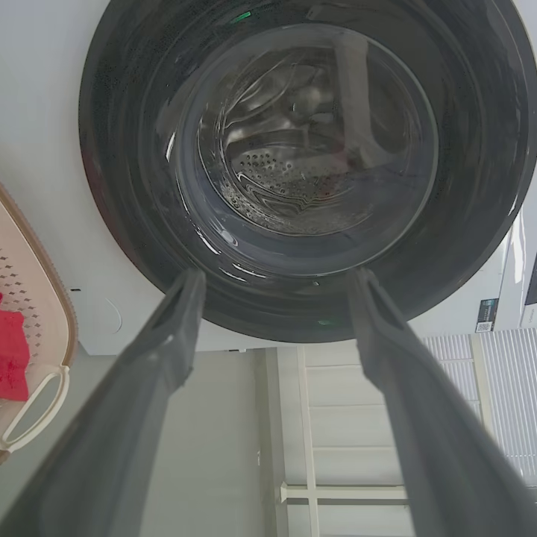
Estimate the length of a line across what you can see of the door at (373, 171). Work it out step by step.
Real size ≈ 50.4 cm
Opposite edges: (86, 171), (532, 171)
Size in pixels = 532 - 86 = 446 px
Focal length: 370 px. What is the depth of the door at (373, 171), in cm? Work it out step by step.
Depth = focal length * real size / size in pixels = 370 * 50.4 / 446 = 41.8 cm
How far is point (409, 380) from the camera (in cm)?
6.4
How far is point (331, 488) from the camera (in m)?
1.693
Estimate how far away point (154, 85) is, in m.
0.385
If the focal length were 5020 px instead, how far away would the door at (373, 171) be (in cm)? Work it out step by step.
Depth = focal length * real size / size in pixels = 5020 * 50.4 / 446 = 567.3 cm
